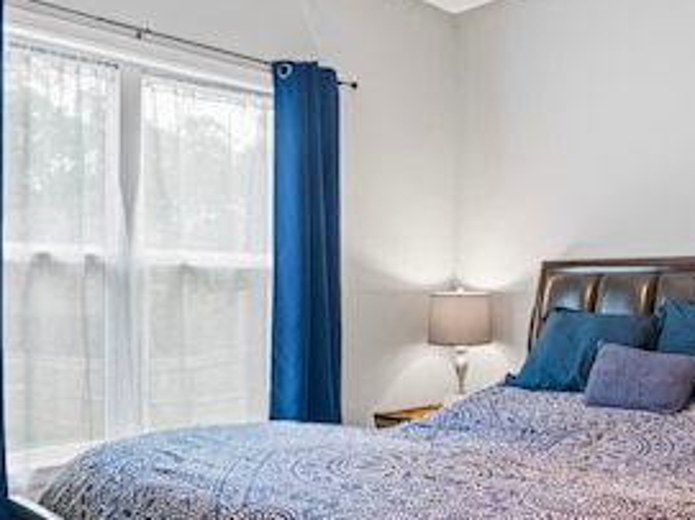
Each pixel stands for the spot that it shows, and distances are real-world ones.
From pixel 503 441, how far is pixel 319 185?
1.81m

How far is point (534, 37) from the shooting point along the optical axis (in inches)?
159

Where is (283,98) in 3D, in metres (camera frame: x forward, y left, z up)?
(3.73, 0.27, 0.76)

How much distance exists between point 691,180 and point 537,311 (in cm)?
104

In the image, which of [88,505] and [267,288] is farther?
[267,288]

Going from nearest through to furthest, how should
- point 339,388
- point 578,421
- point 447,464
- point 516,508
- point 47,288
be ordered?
1. point 516,508
2. point 447,464
3. point 578,421
4. point 47,288
5. point 339,388

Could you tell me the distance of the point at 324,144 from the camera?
12.5 ft

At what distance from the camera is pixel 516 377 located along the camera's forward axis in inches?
128

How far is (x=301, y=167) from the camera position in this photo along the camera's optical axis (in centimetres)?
371

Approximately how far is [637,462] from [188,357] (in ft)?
7.12

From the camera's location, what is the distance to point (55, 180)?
10.7ft

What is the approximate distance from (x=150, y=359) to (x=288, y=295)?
2.13ft

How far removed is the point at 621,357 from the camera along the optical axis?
2.72m

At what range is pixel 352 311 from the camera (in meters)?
4.05

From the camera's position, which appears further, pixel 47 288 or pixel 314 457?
pixel 47 288

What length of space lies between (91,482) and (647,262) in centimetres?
245

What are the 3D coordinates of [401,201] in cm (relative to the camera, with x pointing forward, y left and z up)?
(426, -33, 33)

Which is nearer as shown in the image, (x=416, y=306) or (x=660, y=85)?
(x=660, y=85)

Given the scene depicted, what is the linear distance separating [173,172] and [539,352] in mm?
1801

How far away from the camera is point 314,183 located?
3.73m

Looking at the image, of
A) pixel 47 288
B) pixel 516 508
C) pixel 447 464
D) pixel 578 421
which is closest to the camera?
pixel 516 508

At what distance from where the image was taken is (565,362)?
9.91 feet

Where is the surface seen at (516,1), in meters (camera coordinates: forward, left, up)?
(4.17, -0.97, 1.47)
